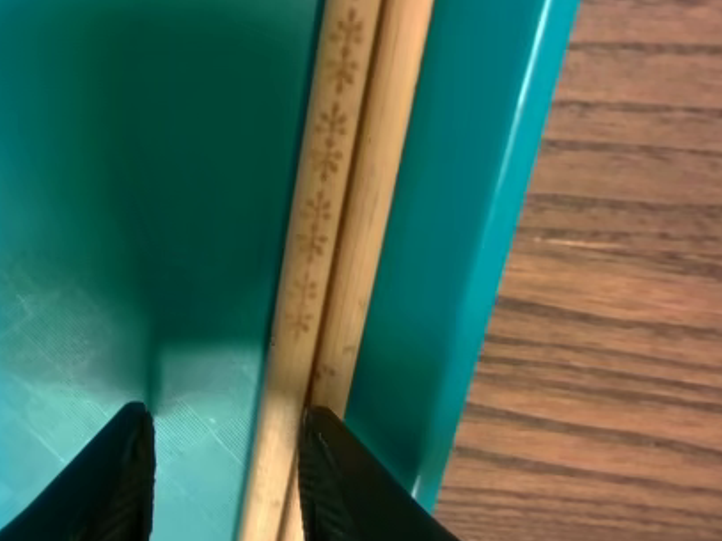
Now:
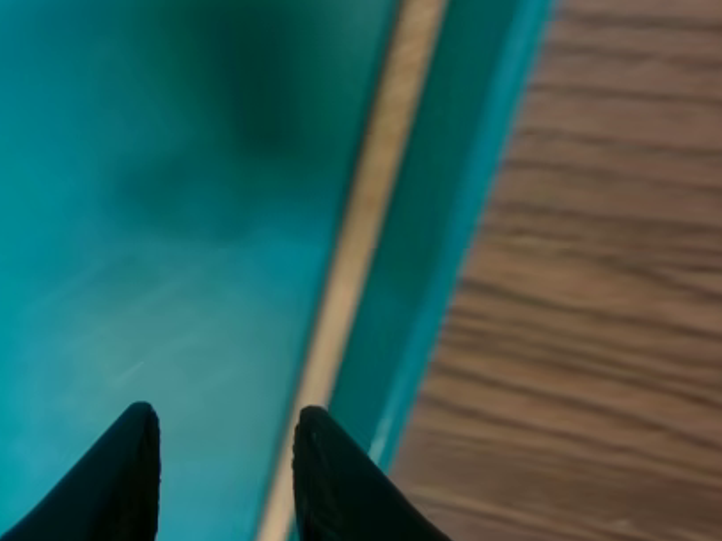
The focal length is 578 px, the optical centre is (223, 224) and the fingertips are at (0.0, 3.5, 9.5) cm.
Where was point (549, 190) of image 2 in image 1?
[592, 175]
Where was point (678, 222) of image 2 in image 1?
out of view
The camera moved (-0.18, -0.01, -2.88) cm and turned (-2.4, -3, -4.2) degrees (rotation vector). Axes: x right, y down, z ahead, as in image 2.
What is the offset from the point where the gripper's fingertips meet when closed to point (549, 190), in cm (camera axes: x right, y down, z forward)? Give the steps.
Same point in image 1: (592, 175)
Lens distortion: small
Corrected for the turn = (592, 175) rotated by (2.4, 3, 4.2) degrees = (641, 178)
Shift in x = 641 - 549 = 92 px
Pixels from centre = 641 - 223 = 418 px
Depth = (focal length × move right - pixels from centre × move ahead) / shift = (578 × (-0.18) - 418 × (-2.88)) / 92 = (-104.04 - (-1203.84)) / 92 = 1099.8 / 92 = 12.0 cm
Right of the camera = (x - centre x) × depth / focal length = (549 - 223) × 12.0 / 578 = 6.8 cm
Down from the camera = (y - centre y) × depth / focal length = (190 - 224) × 12.0 / 578 = -0.7 cm
Offset = (right, down, depth) - fingertips = (6.8, -0.7, 12.0) - (0.0, 3.5, 9.5) = (6.8, -4.2, 2.5) cm
Would closing now pinch that exact spot? no
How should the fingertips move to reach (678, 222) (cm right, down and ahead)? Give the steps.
Same point in image 1: out of view, so can't triangulate
Estimated depth ≈ 11.9 cm
Right of the camera = (x - centre x) × depth / focal length = (678 - 223) × 11.9 / 578 = 9.4 cm
Down from the camera = (y - centre y) × depth / focal length = (222 - 224) × 11.9 / 578 = 0.0 cm
Offset = (right, down, depth) - fingertips = (9.4, 0.0, 11.9) - (0.0, 3.5, 9.5) = (9.4, -3.5, 2.4) cm
Would closing now pinch that exact spot? no
